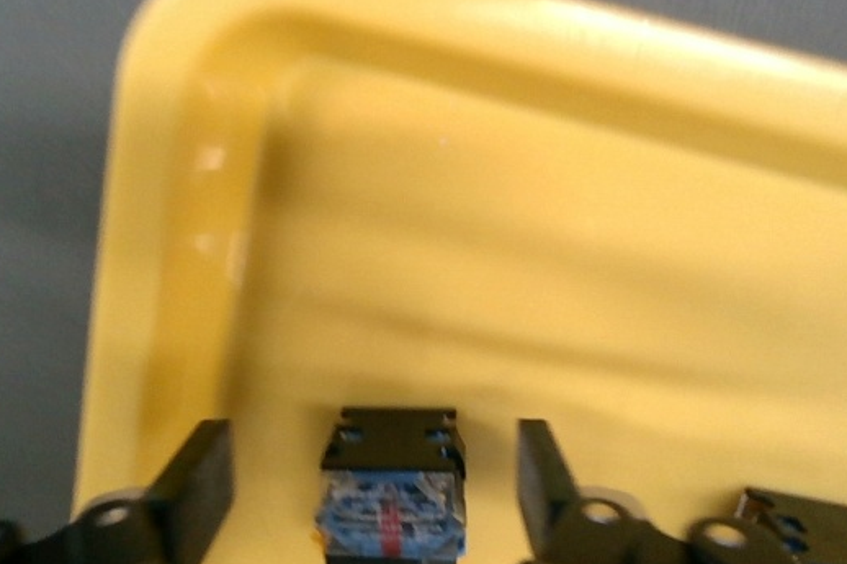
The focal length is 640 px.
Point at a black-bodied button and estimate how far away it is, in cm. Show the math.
Location: (394, 507)
Edge pixels: (318, 514), (465, 514)
Size in the image = 465 - 318 = 147 px
Actual size: about 3.4 cm
Depth = focal length * actual size / size in the image = 640 * 3.4 / 147 = 14.8 cm
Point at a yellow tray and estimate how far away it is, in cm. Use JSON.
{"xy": [203, 51], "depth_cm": 12.8}
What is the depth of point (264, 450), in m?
0.179
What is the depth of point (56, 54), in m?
0.157
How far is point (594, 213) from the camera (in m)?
0.156
